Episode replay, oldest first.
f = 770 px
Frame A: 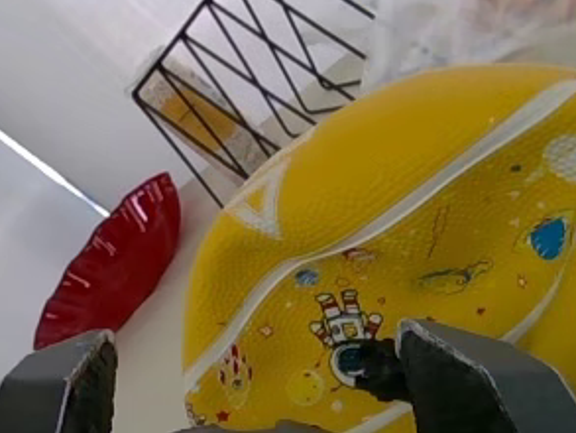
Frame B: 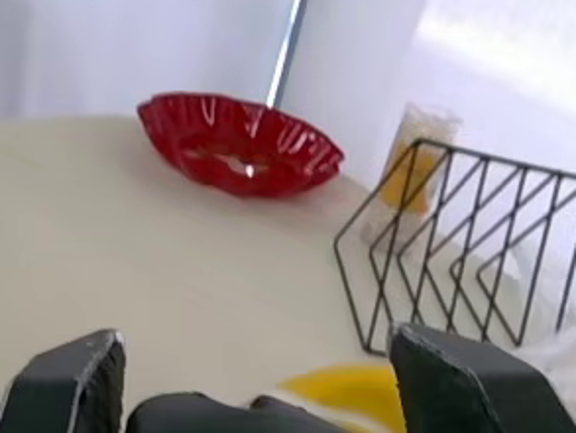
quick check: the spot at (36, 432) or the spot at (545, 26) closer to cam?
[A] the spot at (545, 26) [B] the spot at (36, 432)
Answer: [B] the spot at (36, 432)
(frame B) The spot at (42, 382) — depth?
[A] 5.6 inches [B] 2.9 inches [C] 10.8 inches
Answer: [B] 2.9 inches
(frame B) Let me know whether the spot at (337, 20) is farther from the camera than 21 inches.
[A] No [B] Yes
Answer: [B] Yes
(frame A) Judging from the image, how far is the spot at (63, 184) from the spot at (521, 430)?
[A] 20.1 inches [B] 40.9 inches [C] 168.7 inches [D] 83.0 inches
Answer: [B] 40.9 inches
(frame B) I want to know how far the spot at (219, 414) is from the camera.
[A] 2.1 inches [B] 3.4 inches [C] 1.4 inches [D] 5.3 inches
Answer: [B] 3.4 inches
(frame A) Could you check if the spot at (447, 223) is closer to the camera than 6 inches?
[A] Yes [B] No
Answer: [B] No
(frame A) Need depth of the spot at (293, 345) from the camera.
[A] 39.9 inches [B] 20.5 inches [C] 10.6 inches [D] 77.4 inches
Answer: [C] 10.6 inches
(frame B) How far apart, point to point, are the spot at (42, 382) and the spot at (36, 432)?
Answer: 0.3 inches
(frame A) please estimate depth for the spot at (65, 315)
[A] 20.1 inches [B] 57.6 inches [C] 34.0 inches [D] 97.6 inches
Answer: [C] 34.0 inches
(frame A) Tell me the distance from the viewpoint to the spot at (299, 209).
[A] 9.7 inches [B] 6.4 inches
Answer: [A] 9.7 inches
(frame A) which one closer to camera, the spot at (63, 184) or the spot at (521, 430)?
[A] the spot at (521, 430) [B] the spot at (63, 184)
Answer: [A] the spot at (521, 430)
